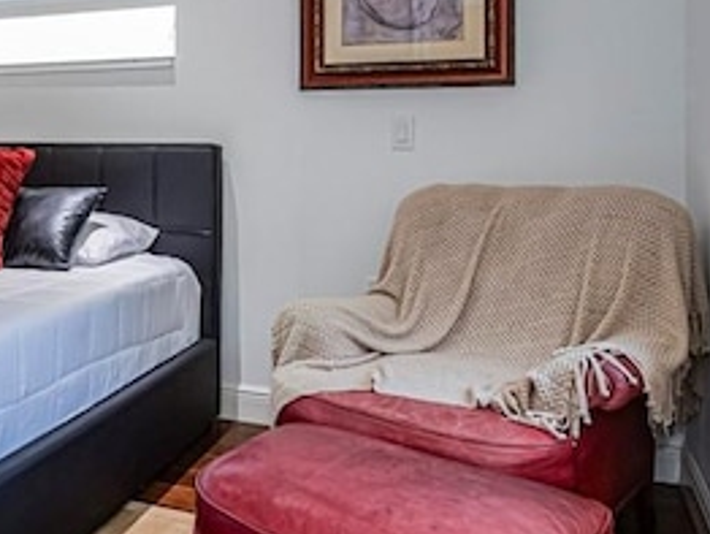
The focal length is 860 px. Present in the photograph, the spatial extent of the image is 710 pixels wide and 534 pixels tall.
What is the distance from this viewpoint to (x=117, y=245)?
3.07m

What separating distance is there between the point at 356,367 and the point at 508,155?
1078 millimetres

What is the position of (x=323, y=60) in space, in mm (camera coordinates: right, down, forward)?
(-119, -766, 3174)

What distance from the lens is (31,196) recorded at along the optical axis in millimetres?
3017

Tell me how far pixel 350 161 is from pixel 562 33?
0.83m

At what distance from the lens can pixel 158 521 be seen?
101 inches

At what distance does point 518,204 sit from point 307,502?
140 centimetres

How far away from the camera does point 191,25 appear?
331 centimetres

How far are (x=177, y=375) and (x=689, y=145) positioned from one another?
5.86ft

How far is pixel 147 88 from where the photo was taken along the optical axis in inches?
134

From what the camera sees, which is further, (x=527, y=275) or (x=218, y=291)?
(x=218, y=291)

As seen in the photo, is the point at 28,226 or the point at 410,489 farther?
the point at 28,226

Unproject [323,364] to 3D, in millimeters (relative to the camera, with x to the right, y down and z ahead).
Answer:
(-101, 262, 2470)

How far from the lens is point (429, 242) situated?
2.83 metres

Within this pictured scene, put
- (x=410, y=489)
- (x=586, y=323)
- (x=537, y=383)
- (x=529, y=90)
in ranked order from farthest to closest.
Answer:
(x=529, y=90)
(x=586, y=323)
(x=537, y=383)
(x=410, y=489)

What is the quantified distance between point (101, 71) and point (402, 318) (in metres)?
1.67

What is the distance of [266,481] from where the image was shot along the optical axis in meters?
1.78

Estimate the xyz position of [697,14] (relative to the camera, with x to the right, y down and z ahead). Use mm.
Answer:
(974, -754, 2737)

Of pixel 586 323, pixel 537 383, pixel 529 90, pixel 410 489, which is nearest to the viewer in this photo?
pixel 410 489

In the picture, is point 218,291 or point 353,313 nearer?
point 353,313

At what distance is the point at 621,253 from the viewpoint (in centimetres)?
261

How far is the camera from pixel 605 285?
2.60 m

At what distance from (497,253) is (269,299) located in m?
0.99
